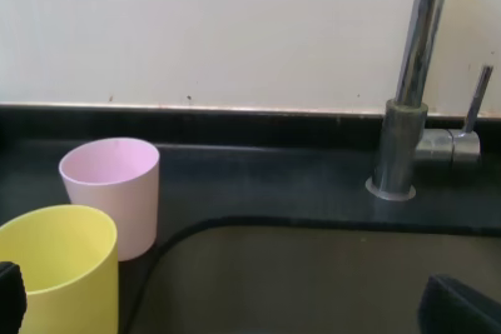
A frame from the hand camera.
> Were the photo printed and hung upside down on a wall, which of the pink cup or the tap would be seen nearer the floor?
The tap.
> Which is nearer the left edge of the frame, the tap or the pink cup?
The pink cup.
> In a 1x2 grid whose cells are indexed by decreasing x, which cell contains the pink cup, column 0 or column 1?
Column 1.
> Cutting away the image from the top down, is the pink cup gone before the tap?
No.
